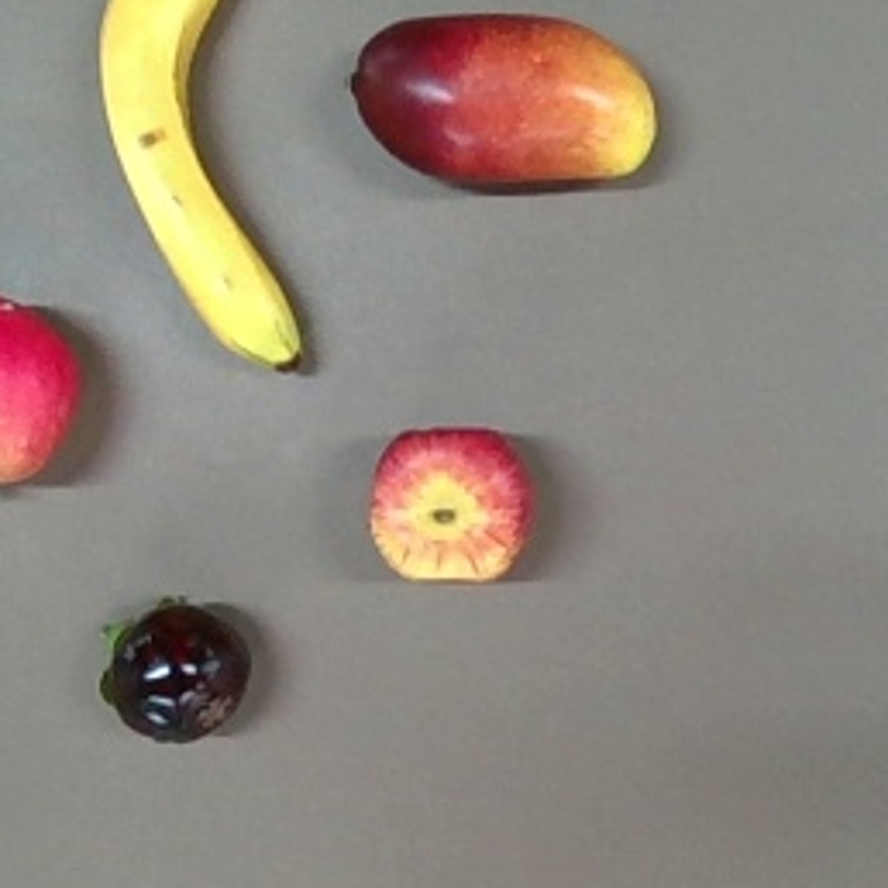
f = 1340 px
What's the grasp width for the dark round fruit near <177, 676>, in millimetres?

60 millimetres

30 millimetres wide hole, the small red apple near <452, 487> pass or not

nope

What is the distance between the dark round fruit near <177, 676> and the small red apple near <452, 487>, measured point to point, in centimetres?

14.6 centimetres

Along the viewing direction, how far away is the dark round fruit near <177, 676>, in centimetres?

56.9 centimetres

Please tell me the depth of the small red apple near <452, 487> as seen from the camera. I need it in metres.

0.532 metres

